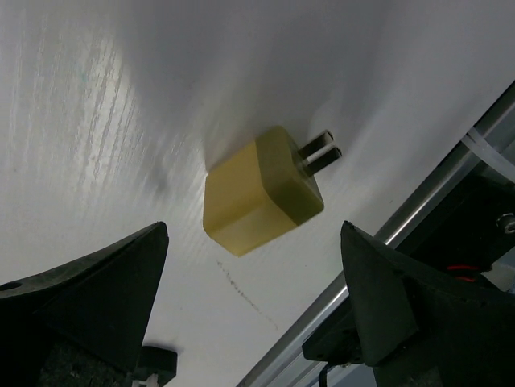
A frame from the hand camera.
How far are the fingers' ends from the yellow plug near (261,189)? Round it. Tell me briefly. The distance separating the yellow plug near (261,189) from the fingertips is 0.04 meters.
